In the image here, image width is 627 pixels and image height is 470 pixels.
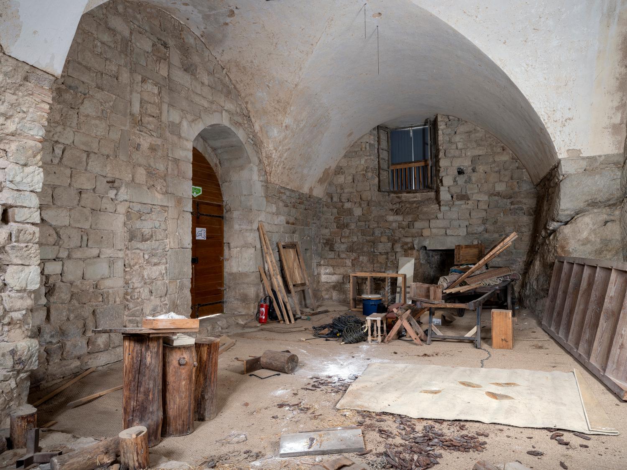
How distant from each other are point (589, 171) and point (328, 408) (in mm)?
4464

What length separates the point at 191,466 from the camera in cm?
246

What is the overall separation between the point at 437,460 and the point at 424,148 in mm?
8181

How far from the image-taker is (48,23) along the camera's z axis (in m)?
2.87

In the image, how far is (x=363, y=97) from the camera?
7902 millimetres

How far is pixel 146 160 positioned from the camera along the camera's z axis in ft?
16.0

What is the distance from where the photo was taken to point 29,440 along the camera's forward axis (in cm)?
249

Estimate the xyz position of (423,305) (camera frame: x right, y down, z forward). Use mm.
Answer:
(1433, 913, 5668)

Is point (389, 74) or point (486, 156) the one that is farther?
point (486, 156)

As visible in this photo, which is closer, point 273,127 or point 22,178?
point 22,178

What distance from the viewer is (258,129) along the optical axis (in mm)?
7082

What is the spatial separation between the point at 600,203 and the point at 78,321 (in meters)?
6.07

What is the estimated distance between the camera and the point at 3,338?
2744 millimetres

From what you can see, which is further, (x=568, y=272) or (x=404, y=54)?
(x=404, y=54)

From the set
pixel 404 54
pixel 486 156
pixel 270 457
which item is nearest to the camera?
pixel 270 457

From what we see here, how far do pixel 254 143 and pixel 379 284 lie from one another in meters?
4.10

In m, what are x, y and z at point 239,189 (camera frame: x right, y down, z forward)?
(-1.19, -0.74, 7.04)

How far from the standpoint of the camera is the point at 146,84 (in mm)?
4934

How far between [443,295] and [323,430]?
3.29m

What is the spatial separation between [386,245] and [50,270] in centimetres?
670

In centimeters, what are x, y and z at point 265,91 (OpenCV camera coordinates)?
(-73, -220, 666)

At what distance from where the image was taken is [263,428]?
296 cm

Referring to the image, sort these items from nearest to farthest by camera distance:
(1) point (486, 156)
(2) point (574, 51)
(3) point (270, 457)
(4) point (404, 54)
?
(3) point (270, 457)
(2) point (574, 51)
(4) point (404, 54)
(1) point (486, 156)
